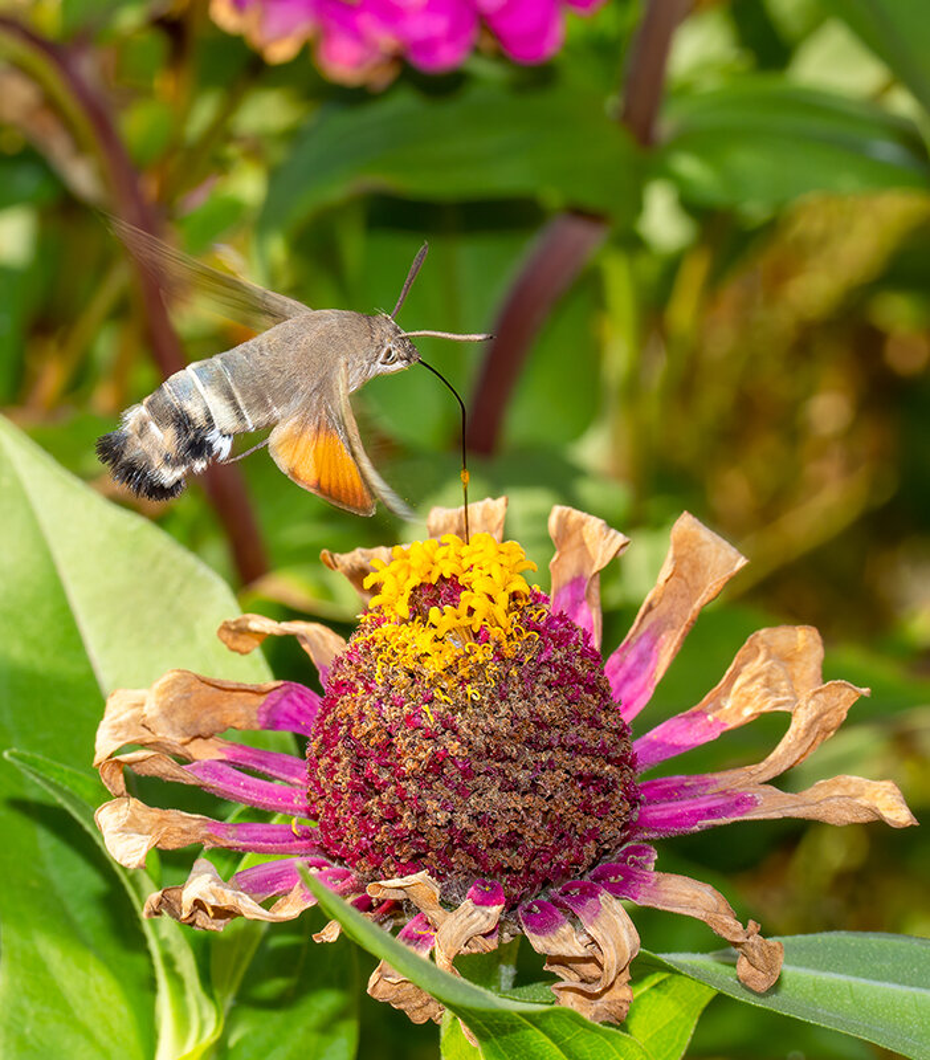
Q1. Compute the real length of the zinnia flower at pixel (x=481, y=758). In centimetres, please. Round it.
A1. 6 centimeters.

Q2. Compare the depth of the zinnia flower at pixel (x=481, y=758) and the green leaf at pixel (x=459, y=154); which is closer to the camera?
A2. The zinnia flower.

Q3. How far back from the lens is the hummingbird hawk-moth at pixel (x=264, y=388) in centimetres? Round it.
A3. 17 centimeters.

Q4. What's the distance from my viewpoint to the flower center disc at pixel (x=469, y=730) in centimetres? Round it.
A4. 16 centimeters.

Q5. What depth would a depth sensor at the camera report for the curled petal at pixel (x=771, y=806) in centimetres? Round it.
A5. 16 centimeters.

